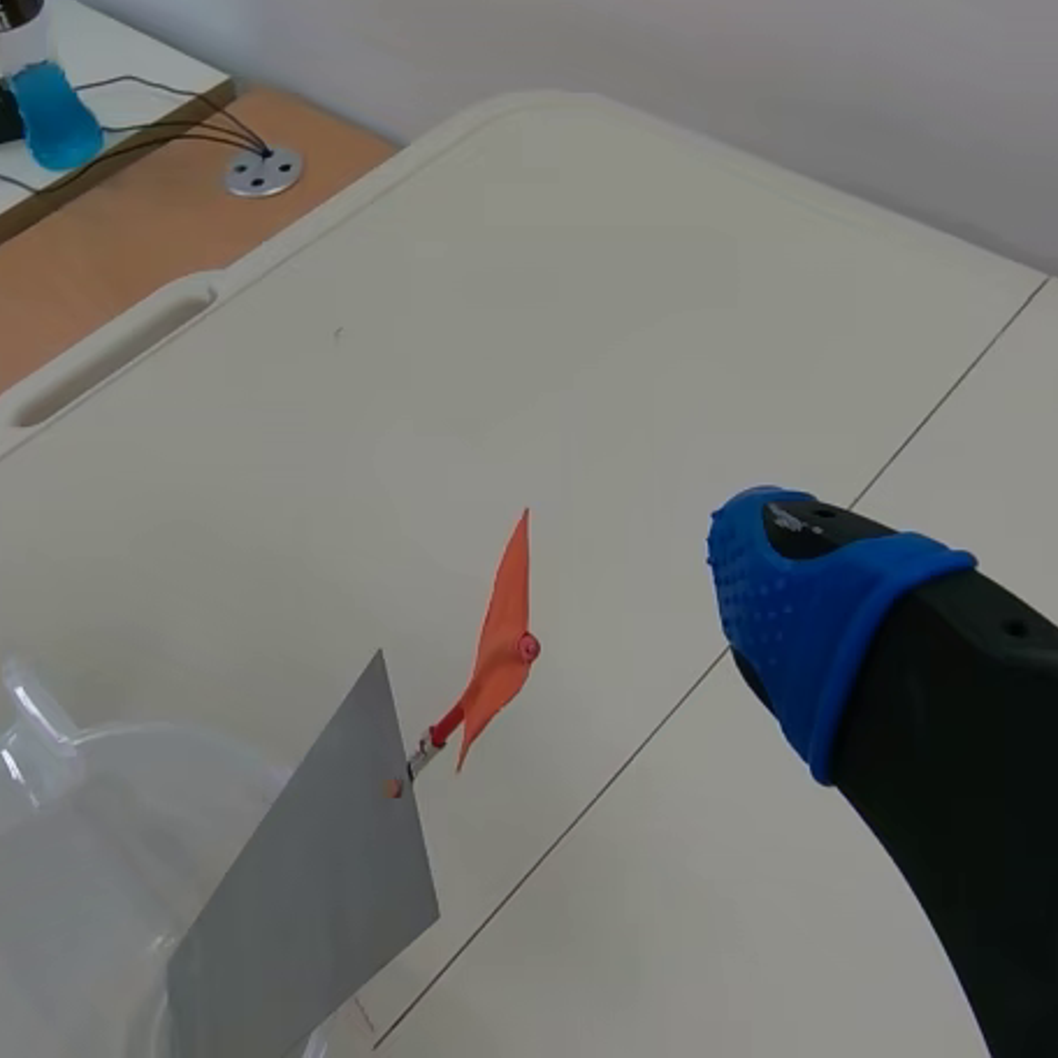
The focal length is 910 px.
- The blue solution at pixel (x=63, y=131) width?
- 5.9 cm
